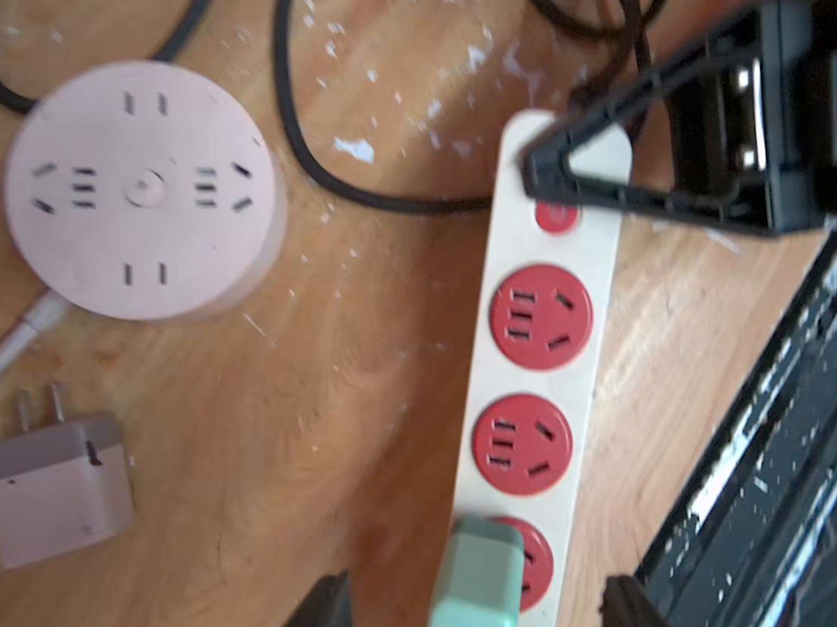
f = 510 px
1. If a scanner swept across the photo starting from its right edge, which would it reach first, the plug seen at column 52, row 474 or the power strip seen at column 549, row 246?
the power strip
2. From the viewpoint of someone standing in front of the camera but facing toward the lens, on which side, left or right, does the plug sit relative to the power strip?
right
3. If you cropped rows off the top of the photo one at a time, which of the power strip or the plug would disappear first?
the power strip
